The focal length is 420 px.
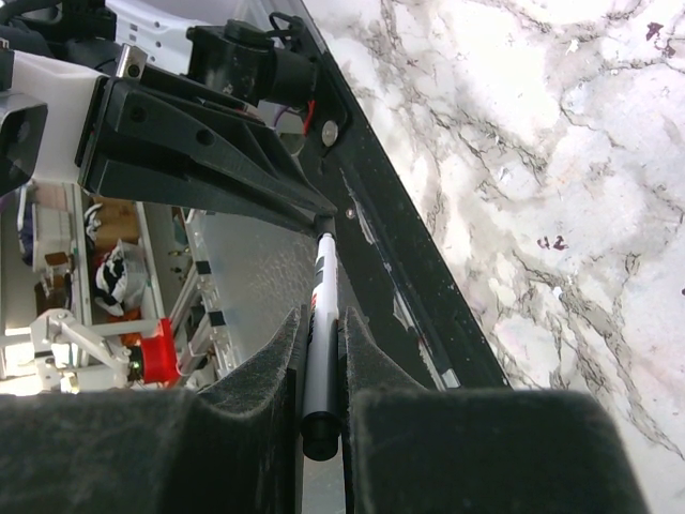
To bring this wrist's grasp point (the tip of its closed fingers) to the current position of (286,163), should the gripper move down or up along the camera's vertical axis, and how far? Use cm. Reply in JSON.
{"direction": "up", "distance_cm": 7.8}

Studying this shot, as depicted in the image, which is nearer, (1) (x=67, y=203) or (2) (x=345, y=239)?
(2) (x=345, y=239)

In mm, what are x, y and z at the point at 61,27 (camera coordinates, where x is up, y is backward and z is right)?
(155, -276, -189)

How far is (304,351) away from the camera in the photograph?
0.107 metres

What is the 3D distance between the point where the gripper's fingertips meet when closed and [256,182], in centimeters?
11.1

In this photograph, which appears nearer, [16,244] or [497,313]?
[497,313]

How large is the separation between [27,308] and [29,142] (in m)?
2.331

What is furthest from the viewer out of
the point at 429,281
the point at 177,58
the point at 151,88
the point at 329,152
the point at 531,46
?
the point at 329,152

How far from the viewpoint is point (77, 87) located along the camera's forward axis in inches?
7.76

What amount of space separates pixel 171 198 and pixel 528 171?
245 millimetres

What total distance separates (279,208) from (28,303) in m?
2.354

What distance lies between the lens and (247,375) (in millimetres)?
85

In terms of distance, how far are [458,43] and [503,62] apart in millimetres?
52

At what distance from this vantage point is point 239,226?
2.384ft

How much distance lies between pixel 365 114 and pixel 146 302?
1.953 metres

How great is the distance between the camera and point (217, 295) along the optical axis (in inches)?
32.39

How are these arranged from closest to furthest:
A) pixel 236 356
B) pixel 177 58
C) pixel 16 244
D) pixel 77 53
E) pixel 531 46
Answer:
1. pixel 77 53
2. pixel 531 46
3. pixel 177 58
4. pixel 236 356
5. pixel 16 244

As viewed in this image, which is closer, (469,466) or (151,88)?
(469,466)

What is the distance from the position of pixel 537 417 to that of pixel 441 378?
1.201 ft

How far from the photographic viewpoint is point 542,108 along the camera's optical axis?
0.297m

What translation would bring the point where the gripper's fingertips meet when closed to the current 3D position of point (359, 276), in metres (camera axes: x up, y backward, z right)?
(0.001, -0.316, 0.020)

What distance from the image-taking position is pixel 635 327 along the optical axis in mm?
256

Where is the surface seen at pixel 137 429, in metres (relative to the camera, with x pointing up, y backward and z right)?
(-0.013, -0.032, -0.016)

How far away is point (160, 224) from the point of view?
7.741 feet

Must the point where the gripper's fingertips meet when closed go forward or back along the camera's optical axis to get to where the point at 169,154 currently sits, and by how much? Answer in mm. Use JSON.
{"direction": "forward", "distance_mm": 75}

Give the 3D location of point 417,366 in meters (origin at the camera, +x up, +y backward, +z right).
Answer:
(-0.101, -0.398, 0.068)

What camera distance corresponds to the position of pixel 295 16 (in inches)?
21.43
